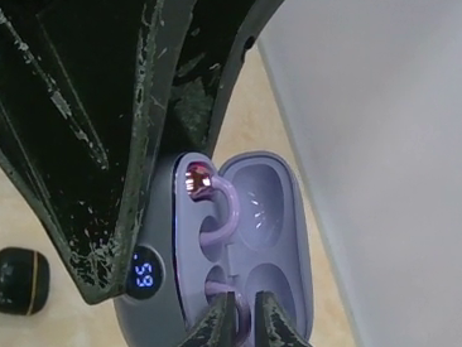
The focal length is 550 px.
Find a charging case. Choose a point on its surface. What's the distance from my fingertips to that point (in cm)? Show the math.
Where the fingertips would meet: pixel (244, 305), depth ≈ 14.9 cm
Charging case: pixel (260, 263), depth ≈ 15.8 cm
Forward = object depth − fingertip depth = 15.8 − 14.9 = 0.9 cm
Right of the fingertips ≈ 0.4 cm
Down from the fingertips ≈ -1.1 cm
Straight-line distance = √(forward² + right² + down²) = √(0.9² + 0.4² + (-1.1)²) = 1.5 cm
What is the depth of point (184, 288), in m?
0.141
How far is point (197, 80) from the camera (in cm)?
16.9
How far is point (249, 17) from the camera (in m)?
0.165
